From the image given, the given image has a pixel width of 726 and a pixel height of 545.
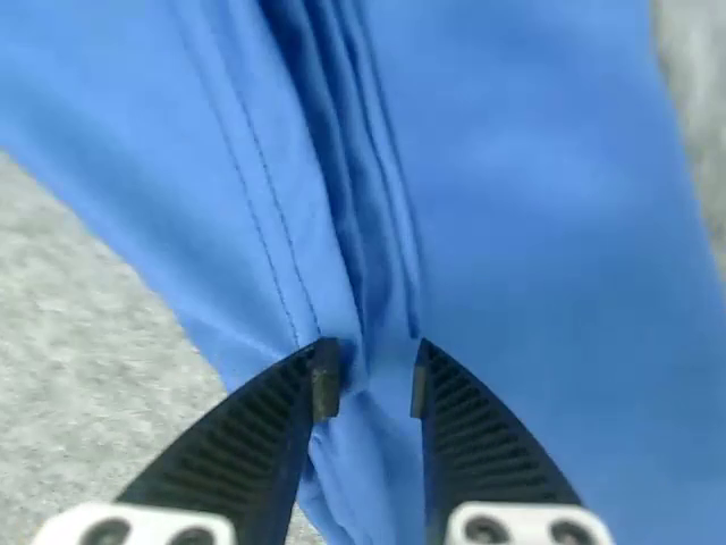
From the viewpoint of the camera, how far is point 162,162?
0.125 m

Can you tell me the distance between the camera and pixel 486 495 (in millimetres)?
82

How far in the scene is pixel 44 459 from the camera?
18.0 centimetres

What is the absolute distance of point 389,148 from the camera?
120mm

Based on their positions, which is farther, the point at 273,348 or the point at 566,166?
the point at 273,348

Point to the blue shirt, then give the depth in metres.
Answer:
(512,170), 0.122 metres

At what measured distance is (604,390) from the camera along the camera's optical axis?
0.489 feet

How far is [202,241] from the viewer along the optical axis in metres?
0.133

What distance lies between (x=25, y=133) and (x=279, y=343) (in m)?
0.080

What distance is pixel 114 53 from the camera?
11.4 centimetres

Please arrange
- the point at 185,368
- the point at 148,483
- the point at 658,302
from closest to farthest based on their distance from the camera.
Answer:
1. the point at 148,483
2. the point at 658,302
3. the point at 185,368

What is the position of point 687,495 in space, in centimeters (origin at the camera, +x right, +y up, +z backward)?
(10.2, -7.2, -16.6)

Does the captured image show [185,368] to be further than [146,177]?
Yes

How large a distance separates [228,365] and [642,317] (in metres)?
0.116

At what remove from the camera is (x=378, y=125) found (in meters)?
0.118

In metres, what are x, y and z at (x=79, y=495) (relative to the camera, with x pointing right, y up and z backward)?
(-0.108, -0.081, -0.187)

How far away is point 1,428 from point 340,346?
128 mm

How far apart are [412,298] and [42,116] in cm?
9.9
